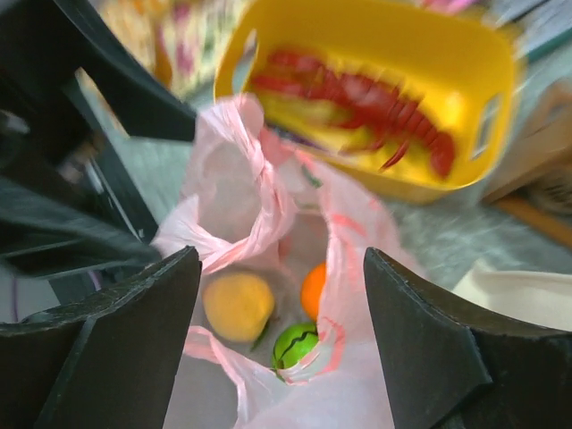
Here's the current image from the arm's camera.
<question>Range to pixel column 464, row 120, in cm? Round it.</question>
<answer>Its depth is about 46 cm.</answer>
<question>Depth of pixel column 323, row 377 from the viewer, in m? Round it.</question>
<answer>0.29 m from the camera.</answer>
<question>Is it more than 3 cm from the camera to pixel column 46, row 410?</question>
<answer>Yes</answer>
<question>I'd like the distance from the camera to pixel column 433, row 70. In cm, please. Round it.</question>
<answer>It's about 46 cm away.</answer>
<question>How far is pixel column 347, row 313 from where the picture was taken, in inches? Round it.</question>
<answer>Approximately 11 in.</answer>
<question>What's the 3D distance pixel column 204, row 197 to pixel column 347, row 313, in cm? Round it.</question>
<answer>About 16 cm, straight-line.</answer>
